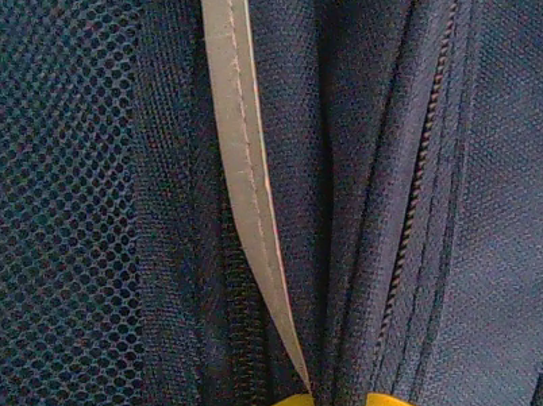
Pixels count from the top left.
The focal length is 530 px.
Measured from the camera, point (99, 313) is 10.4 centimetres away.
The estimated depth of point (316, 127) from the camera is 8.9 centimetres.
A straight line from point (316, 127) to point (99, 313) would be 5.4 centimetres long.
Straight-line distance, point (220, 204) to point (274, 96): 2.3 centimetres.
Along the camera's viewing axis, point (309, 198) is 8.9 centimetres out.
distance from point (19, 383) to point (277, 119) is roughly 6.5 centimetres
